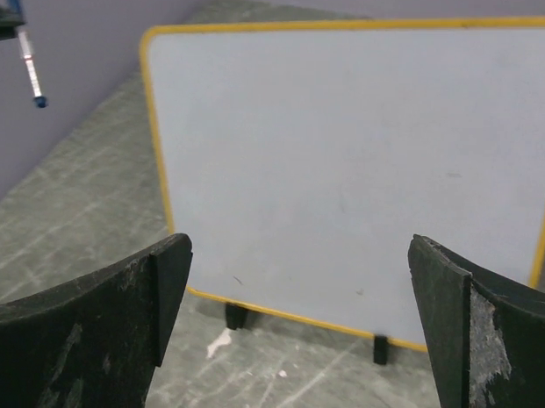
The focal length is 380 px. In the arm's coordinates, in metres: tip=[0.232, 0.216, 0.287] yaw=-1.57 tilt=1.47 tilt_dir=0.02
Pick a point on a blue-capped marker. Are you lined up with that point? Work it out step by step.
Blue-capped marker: at (16, 8)
Where the gripper would land if lowered vertically: (370, 370)
Offset right in the picture: about -0.311 m
Offset up in the picture: about 0.308 m
Picture right, in the arm's axes = (cos(yaw), sin(yaw)) = (cos(-1.57), sin(-1.57)) = (0.001, -1.000)
Picture up, in the arm's axes = (-sin(yaw), cos(yaw)) = (1.000, 0.001)
Move = offset right * picture right + offset up * picture up = -0.311 * (0.001, -1.000) + 0.308 * (1.000, 0.001) = (0.308, 0.311) m
Target = tip + move = (0.232, 0.216) + (0.308, 0.311) = (0.540, 0.527) m
Distance to move = sqrt(0.308^2 + 0.311^2) = 0.438 m
Lined up (within 0.02 m)? 0.438 >= 0.02, so no
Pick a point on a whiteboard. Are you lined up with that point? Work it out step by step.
Whiteboard: at (357, 133)
Where the gripper would land if lowered vertically: (370, 370)
Offset right in the picture: about 0.019 m (as if seen from straight overhead; perspective puts the point's pixel left of the landing spot)
Offset up in the picture: about 0.141 m
Picture right, in the arm's axes = (cos(yaw), sin(yaw)) = (cos(-1.57), sin(-1.57)) = (0.001, -1.000)
Picture up, in the arm's axes = (-sin(yaw), cos(yaw)) = (1.000, 0.001)
Move = offset right * picture right + offset up * picture up = 0.019 * (0.001, -1.000) + 0.141 * (1.000, 0.001) = (0.141, -0.019) m
Target = tip + move = (0.232, 0.216) + (0.141, -0.019) = (0.373, 0.197) m
Distance to move = sqrt(0.141^2 + (-0.019)^2) = 0.142 m
Lined up (within 0.02 m)? 0.142 >= 0.02, so no
